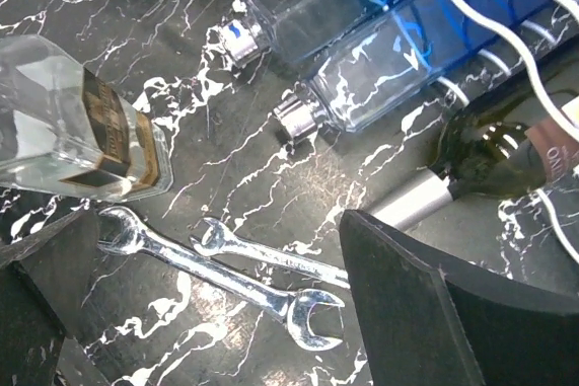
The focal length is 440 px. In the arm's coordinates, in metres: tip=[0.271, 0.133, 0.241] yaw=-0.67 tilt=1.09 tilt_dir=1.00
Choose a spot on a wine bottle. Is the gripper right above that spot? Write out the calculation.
Wine bottle: pixel (508, 151)
Spot straight below the gripper: (267, 237)
Gap right in the image ≈ 0.164 m
Gap up in the image ≈ 0.051 m
Image right, in the arm's axes = (cos(yaw), sin(yaw)) = (cos(-0.67), sin(-0.67)) = (0.784, -0.621)
Image up, in the arm's axes = (-sin(yaw), cos(yaw)) = (0.621, 0.784)
Move = gap right × image right + gap up × image up = 0.164 × (0.784, -0.621) + 0.051 × (0.621, 0.784) = (0.160, -0.062) m
Target = tip + move = (0.271, 0.133) + (0.160, -0.062) = (0.431, 0.071) m
Distance to move = √(0.160² + (-0.062)²) = 0.172 m
Lined up (within 0.02 m)? 0.172 ≥ 0.02, so no
